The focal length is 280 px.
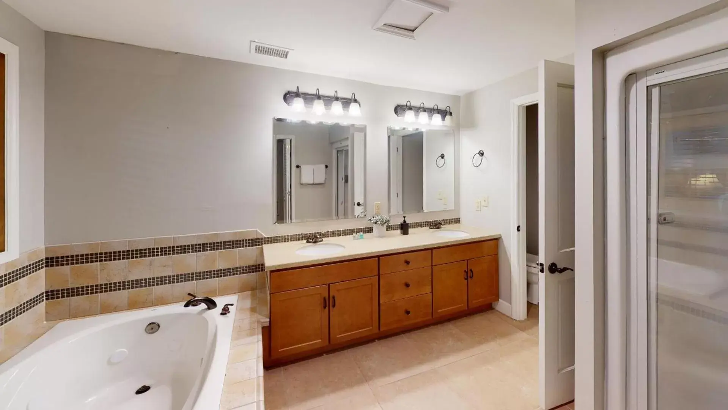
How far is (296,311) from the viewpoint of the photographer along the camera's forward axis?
206 cm

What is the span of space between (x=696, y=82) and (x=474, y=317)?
2412 mm

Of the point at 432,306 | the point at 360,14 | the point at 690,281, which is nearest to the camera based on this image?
the point at 690,281

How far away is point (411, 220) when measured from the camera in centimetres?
310

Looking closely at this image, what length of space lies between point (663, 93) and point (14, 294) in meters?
3.33

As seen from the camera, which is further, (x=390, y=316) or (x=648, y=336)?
(x=390, y=316)

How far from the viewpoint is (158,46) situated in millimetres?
2066

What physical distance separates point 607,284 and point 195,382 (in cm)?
213

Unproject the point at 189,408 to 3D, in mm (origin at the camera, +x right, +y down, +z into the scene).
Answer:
(-765, 893, 1245)

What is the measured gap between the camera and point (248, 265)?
2375 millimetres

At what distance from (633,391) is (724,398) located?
0.26 m

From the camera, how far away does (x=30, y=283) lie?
1749mm

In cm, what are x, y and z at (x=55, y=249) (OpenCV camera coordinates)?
(-206, 30, 189)

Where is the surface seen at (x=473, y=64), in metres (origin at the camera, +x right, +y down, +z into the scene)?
(0.94, -1.21, 2.44)

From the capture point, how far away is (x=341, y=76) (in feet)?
8.72

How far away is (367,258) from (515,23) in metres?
1.89

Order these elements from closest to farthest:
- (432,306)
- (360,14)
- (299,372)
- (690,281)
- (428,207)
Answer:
(690,281) → (360,14) → (299,372) → (432,306) → (428,207)

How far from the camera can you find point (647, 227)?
3.75 ft

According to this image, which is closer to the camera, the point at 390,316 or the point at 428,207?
the point at 390,316

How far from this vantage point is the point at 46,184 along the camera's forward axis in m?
1.86

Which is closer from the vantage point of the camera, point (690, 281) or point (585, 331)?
point (690, 281)

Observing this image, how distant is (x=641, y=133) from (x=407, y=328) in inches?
84.0

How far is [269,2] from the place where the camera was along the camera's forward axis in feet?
5.08
